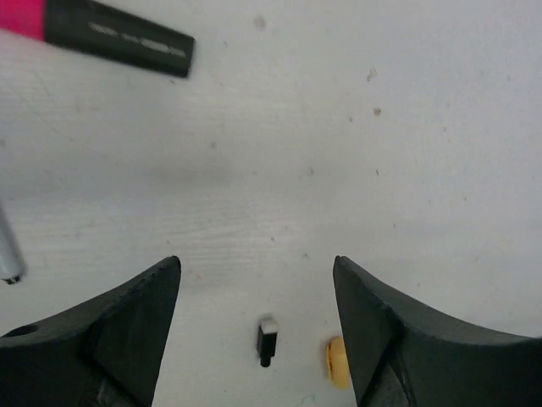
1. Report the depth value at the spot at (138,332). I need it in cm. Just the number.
10.1
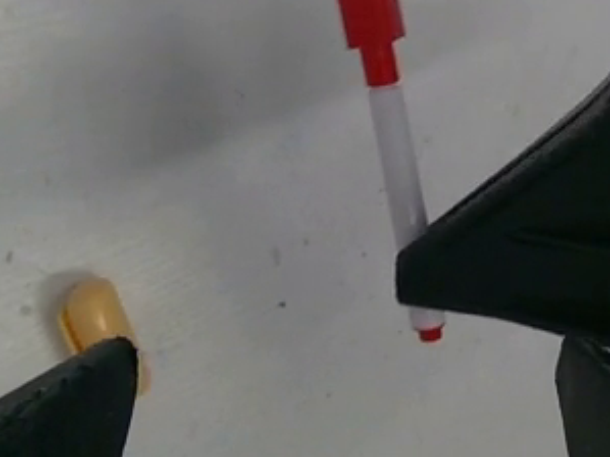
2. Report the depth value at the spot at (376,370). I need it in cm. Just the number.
36.0
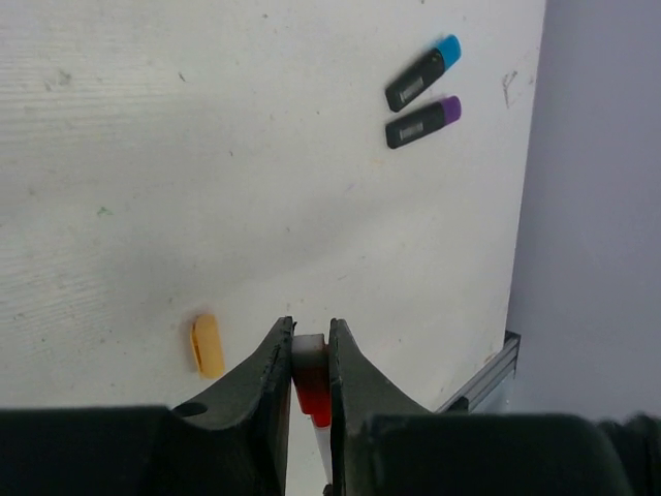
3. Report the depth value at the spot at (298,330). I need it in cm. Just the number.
34.8
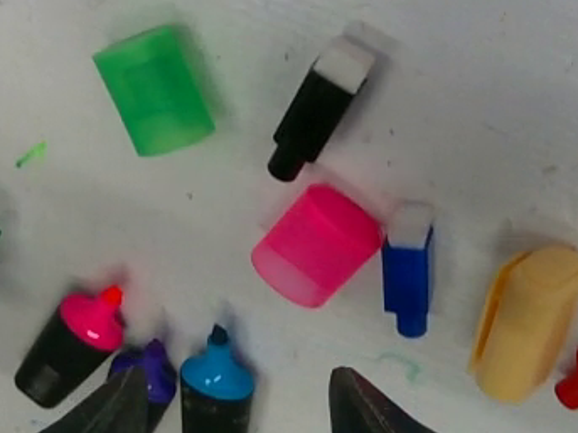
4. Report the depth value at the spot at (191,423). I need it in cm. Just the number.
24.5
